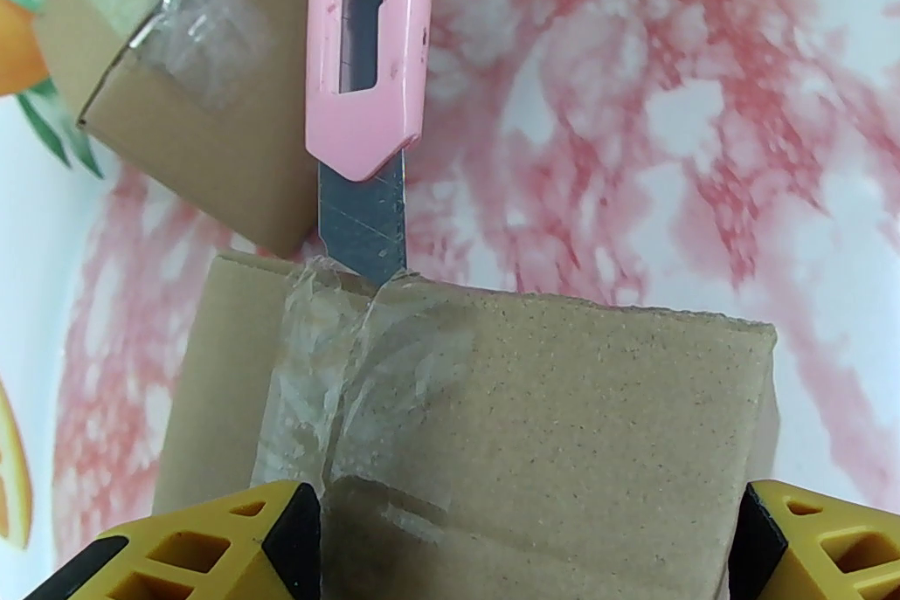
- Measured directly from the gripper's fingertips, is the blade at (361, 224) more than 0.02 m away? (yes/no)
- Yes.
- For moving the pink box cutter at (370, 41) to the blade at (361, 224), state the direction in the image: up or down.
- Down.
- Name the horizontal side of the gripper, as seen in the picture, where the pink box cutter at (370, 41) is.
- Left.
